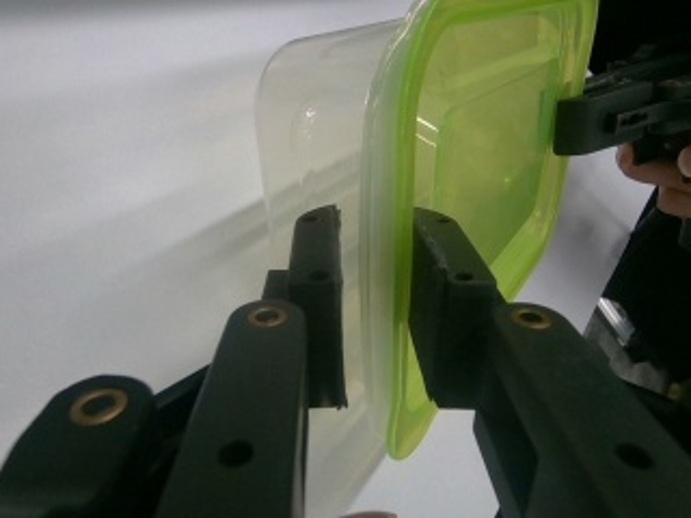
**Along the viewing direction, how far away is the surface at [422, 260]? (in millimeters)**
~97 mm.

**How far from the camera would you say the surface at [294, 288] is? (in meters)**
~0.082 m.

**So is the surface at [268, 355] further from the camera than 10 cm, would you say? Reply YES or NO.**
NO.

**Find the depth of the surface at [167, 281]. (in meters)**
~0.141 m.

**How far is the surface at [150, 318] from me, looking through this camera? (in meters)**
~0.134 m.

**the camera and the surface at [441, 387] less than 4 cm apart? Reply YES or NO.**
NO.

